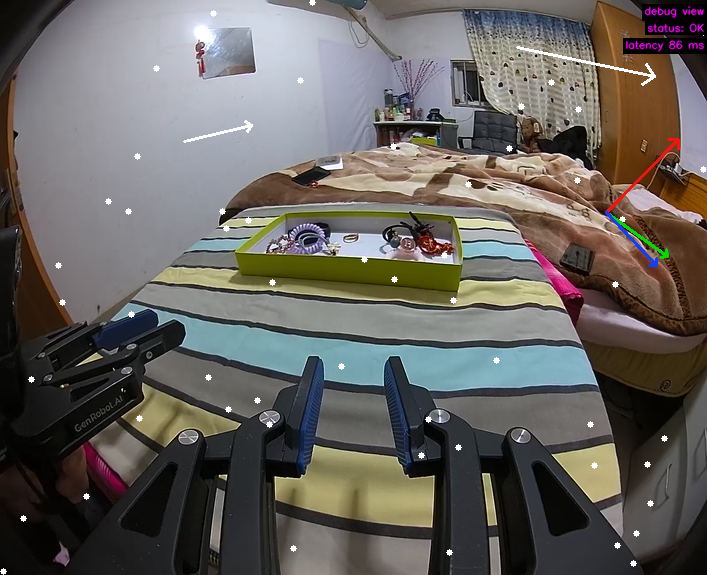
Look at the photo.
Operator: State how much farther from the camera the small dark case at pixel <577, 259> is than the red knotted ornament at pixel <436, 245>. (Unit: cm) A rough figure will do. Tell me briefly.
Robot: It's 12 cm deeper.
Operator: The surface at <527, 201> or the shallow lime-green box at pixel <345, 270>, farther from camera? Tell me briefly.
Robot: The surface at <527, 201> is farther.
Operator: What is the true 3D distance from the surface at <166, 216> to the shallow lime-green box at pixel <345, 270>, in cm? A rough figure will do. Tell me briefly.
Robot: Close to 149 cm.
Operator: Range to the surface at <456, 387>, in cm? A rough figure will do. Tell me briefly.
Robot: Depth: 18 cm.
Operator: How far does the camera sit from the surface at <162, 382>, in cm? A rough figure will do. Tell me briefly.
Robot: Looks like 20 cm.
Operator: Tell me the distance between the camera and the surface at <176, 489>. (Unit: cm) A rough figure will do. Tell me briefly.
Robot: Depth: 4 cm.
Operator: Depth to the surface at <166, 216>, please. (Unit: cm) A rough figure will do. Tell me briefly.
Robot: Estimated at 125 cm.
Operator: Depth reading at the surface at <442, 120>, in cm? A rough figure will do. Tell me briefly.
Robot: That's 212 cm.
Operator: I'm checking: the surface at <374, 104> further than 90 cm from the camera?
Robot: Yes.
